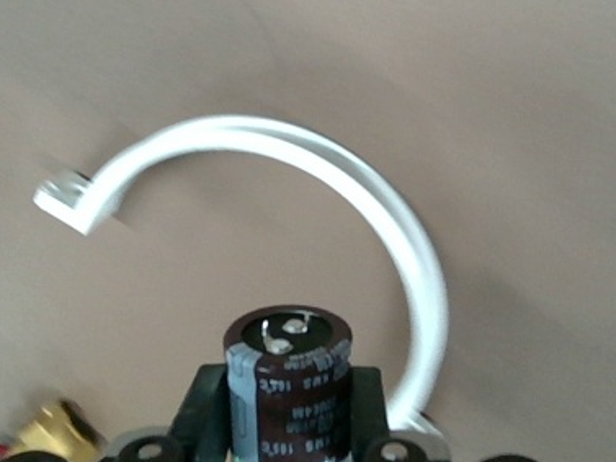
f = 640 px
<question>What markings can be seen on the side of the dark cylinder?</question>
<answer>It has pale printed lettering and a light grey-blue stripe running down its side.</answer>
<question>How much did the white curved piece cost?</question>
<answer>The photo can't tell me its price.</answer>
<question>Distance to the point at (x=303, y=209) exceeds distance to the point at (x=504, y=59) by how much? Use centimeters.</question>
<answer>roughly 4.6 cm</answer>
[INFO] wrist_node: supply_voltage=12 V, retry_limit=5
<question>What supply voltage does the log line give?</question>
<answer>12 V</answer>
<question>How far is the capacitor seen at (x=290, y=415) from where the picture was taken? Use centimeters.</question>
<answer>roughly 14.3 cm</answer>
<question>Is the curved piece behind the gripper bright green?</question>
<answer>No, it's white.</answer>
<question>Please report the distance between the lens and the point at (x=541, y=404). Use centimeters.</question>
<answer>roughly 26.5 cm</answer>
